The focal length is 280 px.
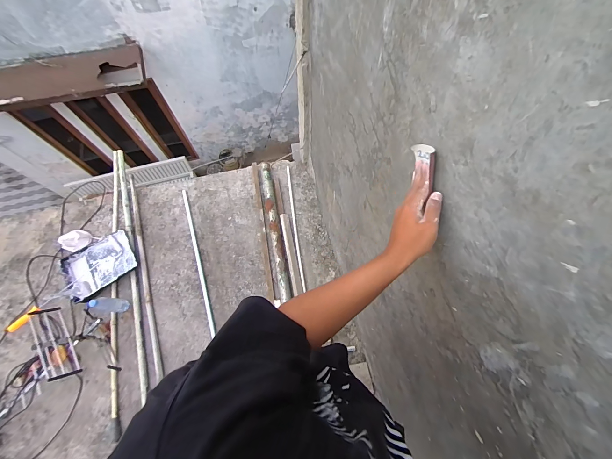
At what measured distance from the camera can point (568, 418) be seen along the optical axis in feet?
1.037

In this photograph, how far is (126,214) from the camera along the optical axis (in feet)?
5.843

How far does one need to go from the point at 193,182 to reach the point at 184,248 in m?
0.456

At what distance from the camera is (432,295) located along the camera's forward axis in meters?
0.568

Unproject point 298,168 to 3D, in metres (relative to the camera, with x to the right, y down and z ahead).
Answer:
(-0.057, -0.413, 1.910)

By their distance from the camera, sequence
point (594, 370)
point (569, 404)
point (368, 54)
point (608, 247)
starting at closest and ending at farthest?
point (608, 247) → point (594, 370) → point (569, 404) → point (368, 54)

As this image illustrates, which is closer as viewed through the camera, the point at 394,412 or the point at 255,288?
the point at 394,412

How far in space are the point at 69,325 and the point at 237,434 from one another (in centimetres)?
187.2

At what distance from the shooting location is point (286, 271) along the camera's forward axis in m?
1.591

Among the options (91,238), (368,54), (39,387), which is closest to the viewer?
(368,54)

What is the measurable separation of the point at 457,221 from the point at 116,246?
1805 millimetres

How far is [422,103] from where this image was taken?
0.447 meters

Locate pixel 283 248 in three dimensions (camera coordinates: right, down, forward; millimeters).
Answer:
(-134, 115, 1640)

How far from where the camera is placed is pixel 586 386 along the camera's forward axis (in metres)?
0.287

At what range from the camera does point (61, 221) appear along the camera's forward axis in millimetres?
1803

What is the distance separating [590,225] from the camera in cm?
24.7

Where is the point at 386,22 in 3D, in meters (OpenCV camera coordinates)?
(0.143, -0.370, 0.500)

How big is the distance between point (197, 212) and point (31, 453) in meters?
1.420

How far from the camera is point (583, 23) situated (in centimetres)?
21.8

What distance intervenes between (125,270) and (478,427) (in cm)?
172.3

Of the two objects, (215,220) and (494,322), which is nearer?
(494,322)

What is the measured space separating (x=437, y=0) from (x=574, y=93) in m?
0.234
